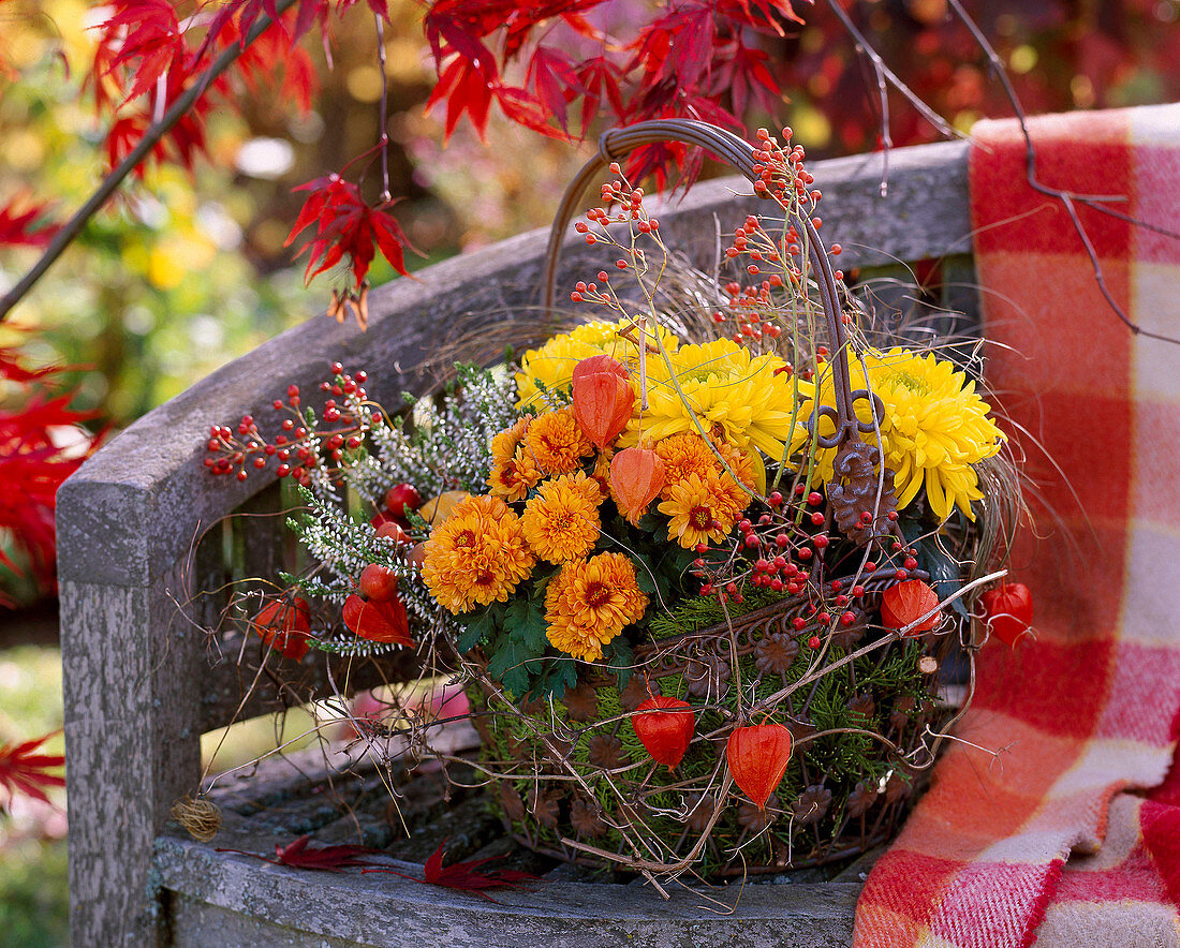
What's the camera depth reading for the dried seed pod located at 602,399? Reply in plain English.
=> From where the picture was taken, the dried seed pod located at 602,399 is about 31.9 inches away.
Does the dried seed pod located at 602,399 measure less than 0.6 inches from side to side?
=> no
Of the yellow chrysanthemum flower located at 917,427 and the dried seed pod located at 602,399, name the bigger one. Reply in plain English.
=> In the comparison of the yellow chrysanthemum flower located at 917,427 and the dried seed pod located at 602,399, the larger is the yellow chrysanthemum flower.
